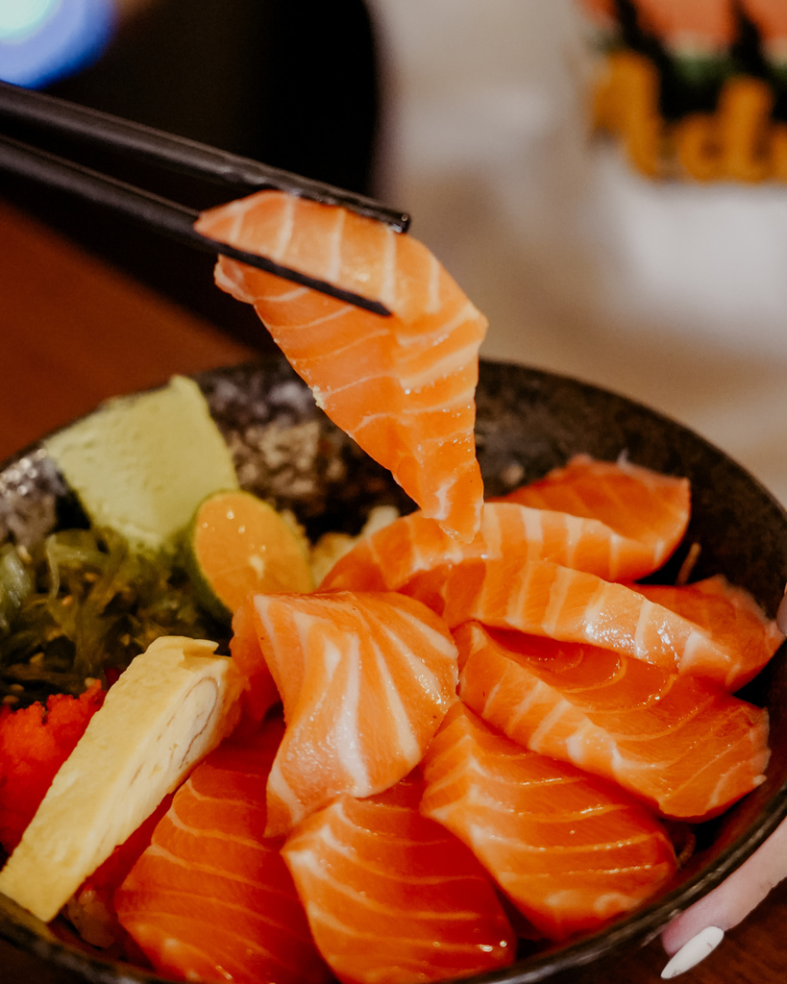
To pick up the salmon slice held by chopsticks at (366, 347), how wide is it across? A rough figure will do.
I'd estimate 0.03 m.
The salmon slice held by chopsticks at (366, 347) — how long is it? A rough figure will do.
Best guess, 0.07 m.
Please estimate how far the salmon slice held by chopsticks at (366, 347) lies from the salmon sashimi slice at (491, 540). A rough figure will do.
It's about 0.05 m.
